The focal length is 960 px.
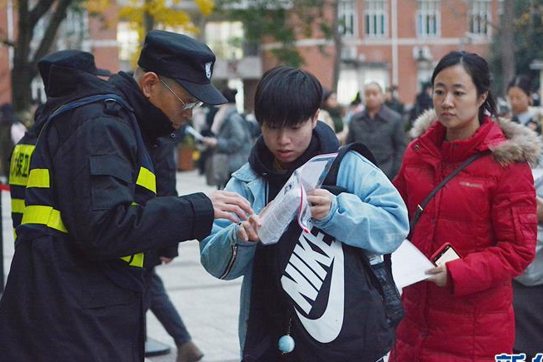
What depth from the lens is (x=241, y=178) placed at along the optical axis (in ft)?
10.3

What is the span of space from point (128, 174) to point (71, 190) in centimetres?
17

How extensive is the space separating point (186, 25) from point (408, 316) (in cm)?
1950

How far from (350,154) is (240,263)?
496 millimetres

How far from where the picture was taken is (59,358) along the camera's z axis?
2707 millimetres

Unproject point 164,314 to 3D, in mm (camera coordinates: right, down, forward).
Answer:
(-689, 857, 6178)

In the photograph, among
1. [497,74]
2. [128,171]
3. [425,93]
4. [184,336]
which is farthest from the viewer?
[497,74]

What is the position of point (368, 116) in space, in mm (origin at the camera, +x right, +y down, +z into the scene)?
(1046, -692, 10379)

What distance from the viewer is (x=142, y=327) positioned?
2924 millimetres

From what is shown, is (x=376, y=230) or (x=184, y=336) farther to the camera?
(x=184, y=336)

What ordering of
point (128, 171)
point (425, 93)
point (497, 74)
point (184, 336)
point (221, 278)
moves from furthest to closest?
point (497, 74) → point (425, 93) → point (184, 336) → point (221, 278) → point (128, 171)

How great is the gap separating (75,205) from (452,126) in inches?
65.0

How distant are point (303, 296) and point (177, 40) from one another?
86 cm

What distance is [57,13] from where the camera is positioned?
2165 cm

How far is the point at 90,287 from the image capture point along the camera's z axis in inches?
108

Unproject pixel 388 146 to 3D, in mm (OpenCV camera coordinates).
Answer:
(1241, -371, 10222)

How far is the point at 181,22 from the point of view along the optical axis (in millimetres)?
21430

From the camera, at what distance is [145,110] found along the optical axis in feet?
9.44

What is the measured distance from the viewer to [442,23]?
1881 inches

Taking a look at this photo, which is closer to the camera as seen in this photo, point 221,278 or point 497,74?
point 221,278

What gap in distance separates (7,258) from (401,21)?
38976 mm

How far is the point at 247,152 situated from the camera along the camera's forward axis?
1242 centimetres
